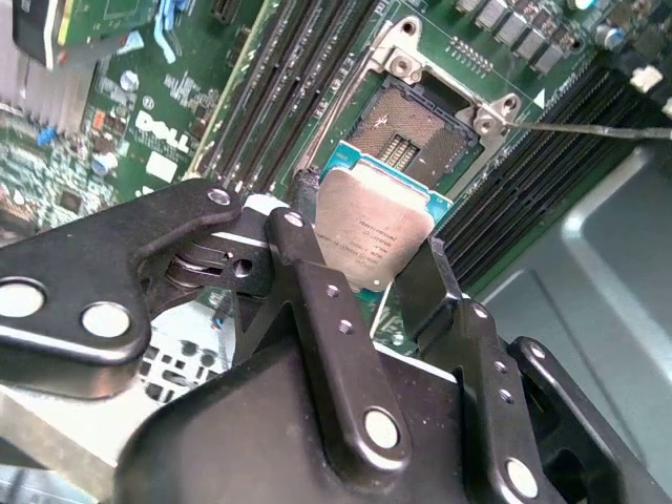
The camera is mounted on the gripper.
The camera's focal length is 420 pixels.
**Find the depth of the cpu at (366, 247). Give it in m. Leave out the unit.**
0.150

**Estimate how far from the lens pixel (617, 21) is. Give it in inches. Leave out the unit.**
6.4

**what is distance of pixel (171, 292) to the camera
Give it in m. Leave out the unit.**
0.099

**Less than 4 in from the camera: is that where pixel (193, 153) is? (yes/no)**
no

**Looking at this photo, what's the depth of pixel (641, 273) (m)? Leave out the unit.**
0.167

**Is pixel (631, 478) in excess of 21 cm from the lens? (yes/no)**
no

